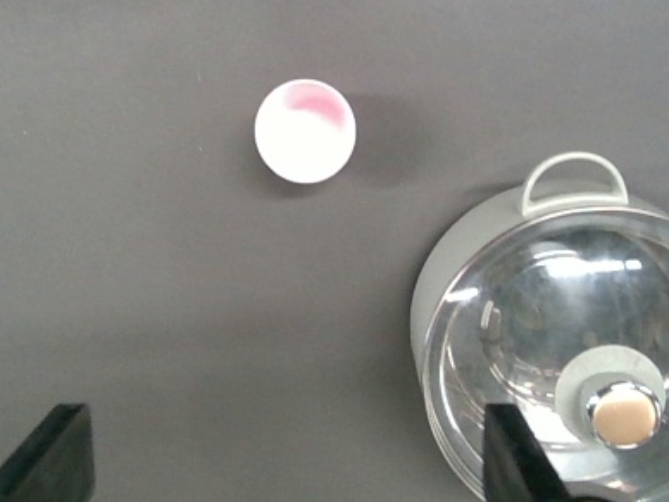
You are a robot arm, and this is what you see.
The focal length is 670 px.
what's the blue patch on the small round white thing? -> The patch is pink, not blue.
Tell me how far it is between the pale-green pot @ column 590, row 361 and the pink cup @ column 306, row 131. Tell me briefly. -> 265 millimeters or so.
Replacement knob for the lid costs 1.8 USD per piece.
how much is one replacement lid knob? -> One replacement knob costs 1.8 USD.
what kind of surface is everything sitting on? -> Everything sits on a plain, flat grey surface.
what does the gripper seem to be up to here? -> It looks to be working around the pot, maybe about to handle its lid or the small round item, but nothing is clearly gripped yet.
